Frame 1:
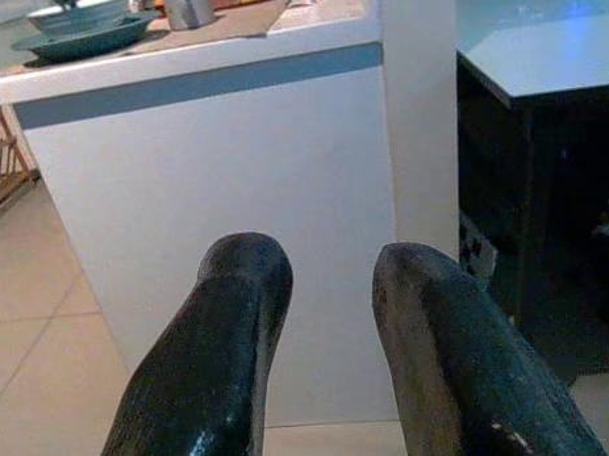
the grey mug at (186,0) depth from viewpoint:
80.3 centimeters
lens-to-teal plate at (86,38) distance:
74.1 centimeters
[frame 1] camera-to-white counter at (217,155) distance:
78.8 centimeters
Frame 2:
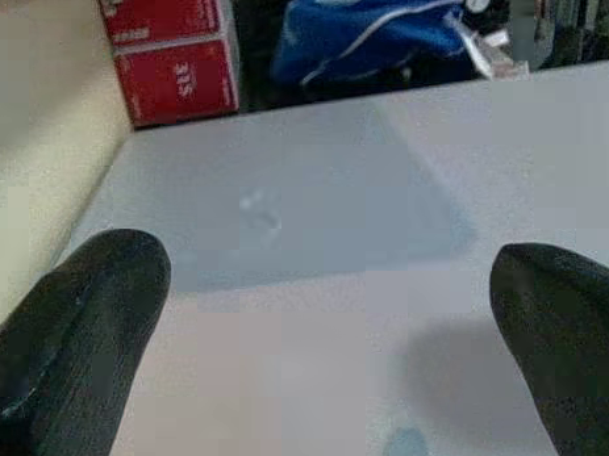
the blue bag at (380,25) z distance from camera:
75.7 centimeters
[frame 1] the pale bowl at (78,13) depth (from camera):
73.6 centimeters
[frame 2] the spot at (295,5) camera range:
78.6 centimeters
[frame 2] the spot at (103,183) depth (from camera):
54.9 centimeters
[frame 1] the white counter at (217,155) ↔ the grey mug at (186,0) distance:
25.0 centimeters
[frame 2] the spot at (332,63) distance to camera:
80.5 centimeters
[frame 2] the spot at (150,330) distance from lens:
9.6 centimeters
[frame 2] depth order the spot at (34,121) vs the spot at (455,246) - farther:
the spot at (34,121)
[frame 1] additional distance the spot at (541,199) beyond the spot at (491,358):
60.0 centimeters
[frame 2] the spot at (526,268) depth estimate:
9.3 centimeters
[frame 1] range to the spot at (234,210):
84.0 centimeters
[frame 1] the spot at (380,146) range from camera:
76.6 centimeters
